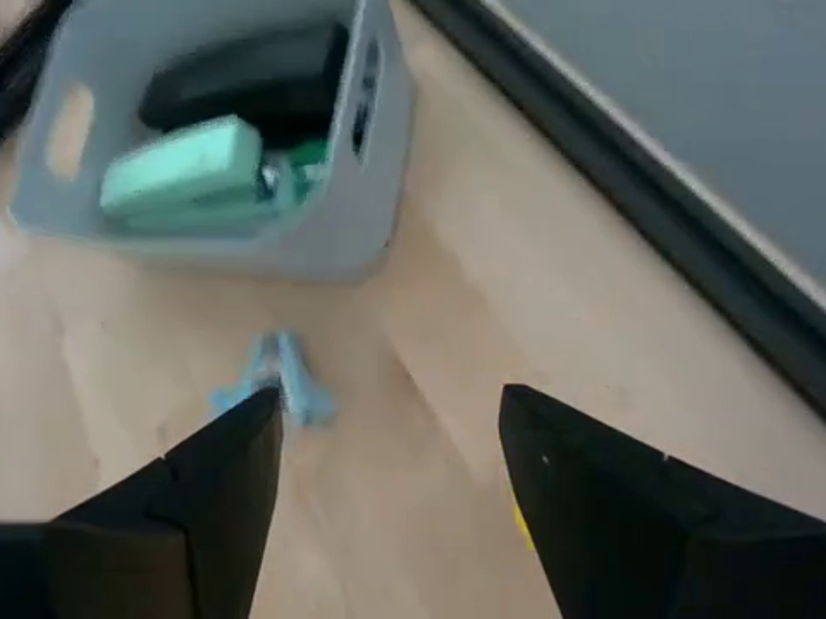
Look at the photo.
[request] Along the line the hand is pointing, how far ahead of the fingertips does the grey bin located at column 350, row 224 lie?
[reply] 0.15 m.
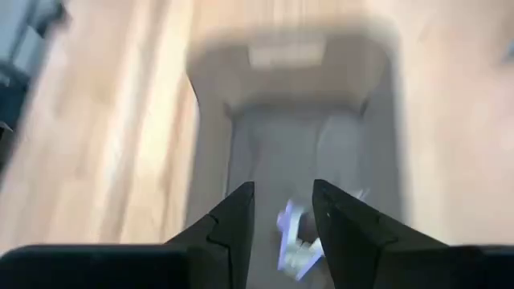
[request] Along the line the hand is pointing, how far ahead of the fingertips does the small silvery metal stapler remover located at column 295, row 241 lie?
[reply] 0.07 m.
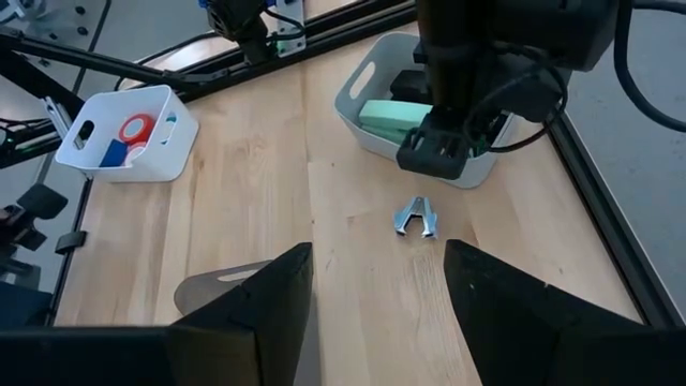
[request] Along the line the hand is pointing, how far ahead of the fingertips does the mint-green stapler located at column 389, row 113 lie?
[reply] 0.34 m.
